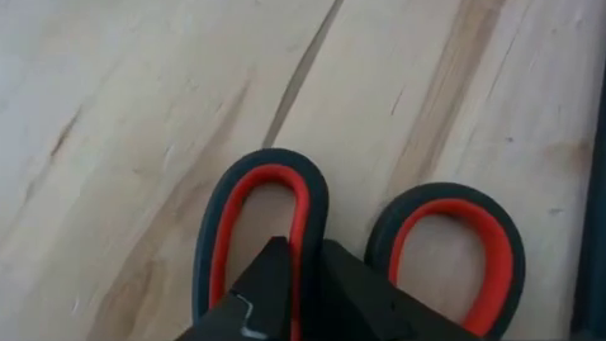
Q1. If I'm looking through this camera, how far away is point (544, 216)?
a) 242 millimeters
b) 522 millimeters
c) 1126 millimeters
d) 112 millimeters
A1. d)

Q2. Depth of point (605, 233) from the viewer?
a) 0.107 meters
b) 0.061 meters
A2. a)

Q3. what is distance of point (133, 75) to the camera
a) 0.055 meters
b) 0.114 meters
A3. b)

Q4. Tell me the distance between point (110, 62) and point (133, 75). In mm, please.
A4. 8 millimeters

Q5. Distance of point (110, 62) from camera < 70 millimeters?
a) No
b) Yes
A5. a)

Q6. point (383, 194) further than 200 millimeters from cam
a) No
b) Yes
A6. a)

